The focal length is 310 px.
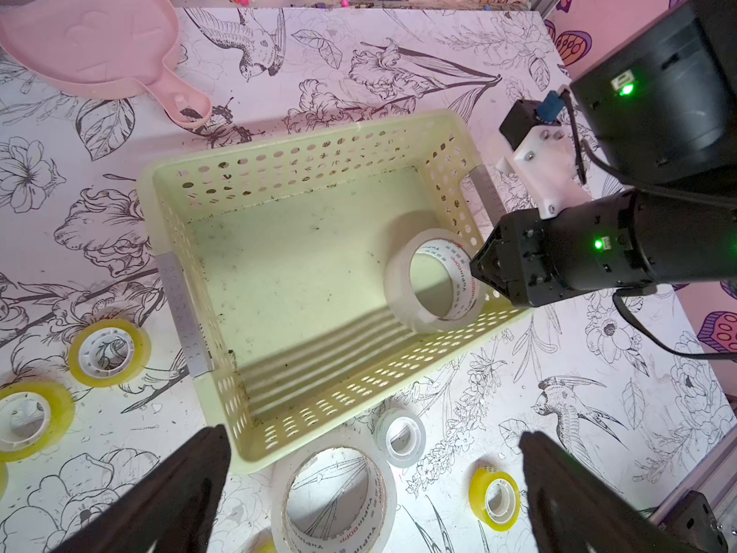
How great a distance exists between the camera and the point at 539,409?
0.360 metres

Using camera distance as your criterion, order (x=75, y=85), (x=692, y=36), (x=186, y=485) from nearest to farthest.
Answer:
(x=186, y=485) < (x=692, y=36) < (x=75, y=85)

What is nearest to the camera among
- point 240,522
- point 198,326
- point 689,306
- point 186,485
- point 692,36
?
point 186,485

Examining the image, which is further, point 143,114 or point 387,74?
point 387,74

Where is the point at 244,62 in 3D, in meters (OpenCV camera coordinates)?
(-0.140, -0.227, 0.350)

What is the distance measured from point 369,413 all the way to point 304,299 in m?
0.122

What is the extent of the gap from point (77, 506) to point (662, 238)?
40.3cm

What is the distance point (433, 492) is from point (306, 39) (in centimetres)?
50.0

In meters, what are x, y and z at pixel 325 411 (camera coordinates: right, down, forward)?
(-0.033, 0.096, 0.237)

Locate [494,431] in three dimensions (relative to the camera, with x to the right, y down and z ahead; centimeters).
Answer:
(13.7, 15.8, 33.8)

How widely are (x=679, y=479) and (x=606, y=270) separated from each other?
16.67 inches

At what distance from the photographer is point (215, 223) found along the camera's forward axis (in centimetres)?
30.1

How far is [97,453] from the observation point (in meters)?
0.241

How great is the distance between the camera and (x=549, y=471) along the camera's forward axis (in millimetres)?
80

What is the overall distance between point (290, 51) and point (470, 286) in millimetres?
335

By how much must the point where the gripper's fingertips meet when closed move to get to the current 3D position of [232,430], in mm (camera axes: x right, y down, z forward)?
(-87, 42, 103)

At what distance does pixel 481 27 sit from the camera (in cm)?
49.0

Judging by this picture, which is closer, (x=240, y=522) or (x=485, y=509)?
(x=240, y=522)

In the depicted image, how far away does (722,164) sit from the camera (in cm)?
11.8

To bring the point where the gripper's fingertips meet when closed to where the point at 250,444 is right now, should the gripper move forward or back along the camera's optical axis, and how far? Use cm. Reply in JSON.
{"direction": "forward", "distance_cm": 12.5}

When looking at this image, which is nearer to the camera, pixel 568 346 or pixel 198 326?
pixel 198 326

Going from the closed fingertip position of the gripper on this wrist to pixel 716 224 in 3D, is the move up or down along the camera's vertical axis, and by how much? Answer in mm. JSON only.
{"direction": "up", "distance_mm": 69}

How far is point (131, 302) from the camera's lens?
0.883 feet

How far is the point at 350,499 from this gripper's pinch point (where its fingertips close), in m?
0.235

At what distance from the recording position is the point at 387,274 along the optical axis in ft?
1.080

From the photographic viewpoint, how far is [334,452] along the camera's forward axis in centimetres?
28.8

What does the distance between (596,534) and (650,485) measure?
47.7cm
